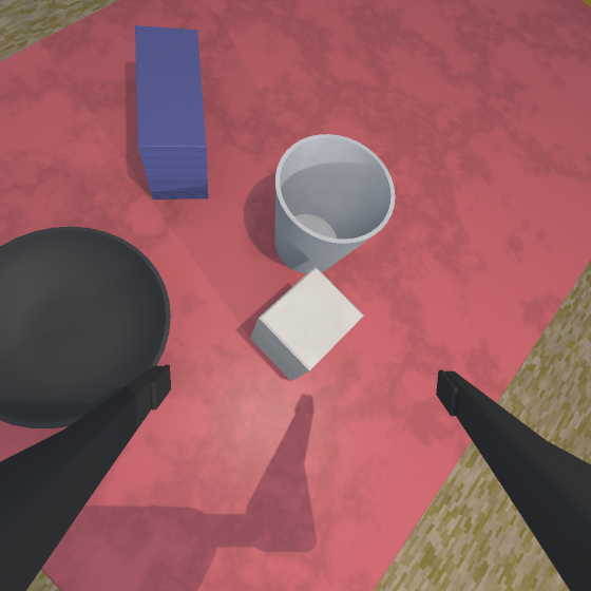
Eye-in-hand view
What is the depth value of the cup at (328,201), in cm? Use a full sentence.
The depth at the cup at (328,201) is 33.6 cm.
From the camera, how far is the point at (293,541), in cm? Use a full sentence.
Looking through the camera, the point at (293,541) is about 28.2 cm away.
Estimate depth: the bowl at (75,323). Answer in cm. Use a full sentence.
From the lens, the bowl at (75,323) is about 29.4 cm away.
depth from camera for the point at (494,101)
Answer in cm. Use a full sentence.
Looking through the camera, the point at (494,101) is about 44.6 cm away.
is the camera less than 71 cm away from the point at (64,218)
Yes.
please estimate depth for the block at (305,324)
Answer in cm. Use a full sentence.
The distance from the camera to the block at (305,324) comes out to 25.8 cm.
Quick one: depth of the point at (202,416), in cm? Use a full sentence.
The z-distance from the camera to the point at (202,416) is 29.5 cm.
Check which of the point at (139,590) and the point at (431,198) is farther from the camera. Use a full sentence.
Out of the point at (139,590) and the point at (431,198), the one further from the camera is the point at (431,198).
